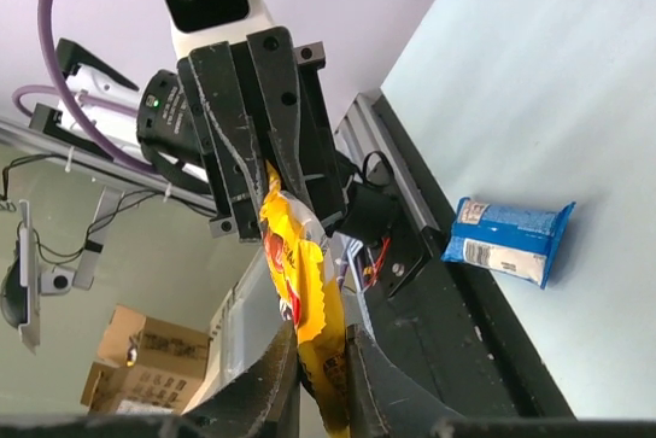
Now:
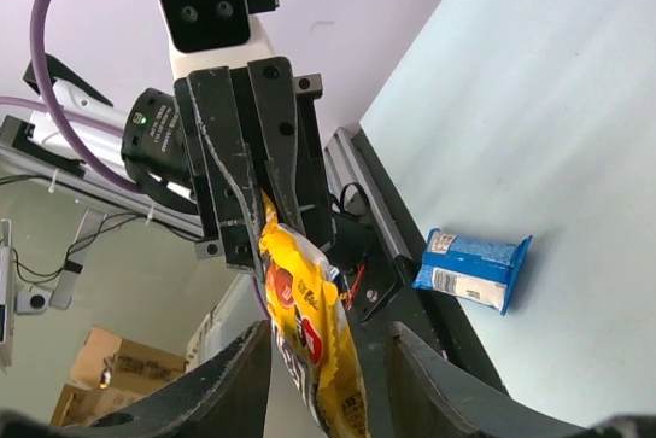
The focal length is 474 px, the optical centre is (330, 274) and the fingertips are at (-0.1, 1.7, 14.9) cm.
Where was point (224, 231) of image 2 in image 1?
[236, 206]
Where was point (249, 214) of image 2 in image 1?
[252, 184]
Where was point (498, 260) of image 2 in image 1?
[536, 229]
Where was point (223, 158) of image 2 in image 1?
[227, 132]
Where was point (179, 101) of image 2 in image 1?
[183, 81]
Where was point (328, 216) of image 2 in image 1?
[339, 186]
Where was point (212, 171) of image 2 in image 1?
[219, 147]
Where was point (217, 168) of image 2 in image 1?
[222, 142]
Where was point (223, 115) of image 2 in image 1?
[225, 90]
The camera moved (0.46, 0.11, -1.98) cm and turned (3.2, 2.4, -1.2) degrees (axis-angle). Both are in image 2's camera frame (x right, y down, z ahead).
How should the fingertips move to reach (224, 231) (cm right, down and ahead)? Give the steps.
In image 1: (236, 206)
Lens distortion: small
Corrected for the turn = (236, 206) rotated by (-3.2, -2.4, 1.2) degrees = (217, 230)
Disparity in x = 217 − 224 = -7 px, too small to triangulate
Estimated depth ≈ 24.8 cm
Right of the camera = (x − centre x) × depth ÷ focal length = (224 − 330) × 24.8 ÷ 474 = -5.5 cm
Down from the camera = (y − centre y) × depth ÷ focal length = (231 − 274) × 24.8 ÷ 474 = -2.2 cm
Offset = (right, down, depth) − fingertips = (-5.5, -2.2, 24.8) − (-0.1, 1.7, 14.9) = (-5.4, -3.9, 9.9) cm
Between the fingers? no
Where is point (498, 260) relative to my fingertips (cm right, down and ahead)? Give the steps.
In image 1: (536, 229)
Lens distortion: small
Corrected for the turn = (536, 229) rotated by (-3.2, -2.4, 1.2) degrees = (513, 260)
Disparity in x = 513 − 498 = 15 px
Pixels from centre = 513 − 330 = 183 px
Depth = (focal length × move right − pixels from centre × move ahead) ÷ disparity = (474 × 0.46 − 183 × (-1.98)) ÷ 15 = (218.04 − (-362.34)) ÷ 15 = 580.38 ÷ 15 = 38.7 cm
Right of the camera = (x − centre x) × depth ÷ focal length = (498 − 330) × 38.7 ÷ 474 = 13.7 cm
Down from the camera = (y − centre y) × depth ÷ focal length = (260 − 274) × 38.7 ÷ 474 = -1.1 cm
Offset = (right, down, depth) − fingertips = (13.7, -1.1, 38.7) − (-0.1, 1.7, 14.9) = (13.8, -2.8, 23.8) cm
Between the fingers? no
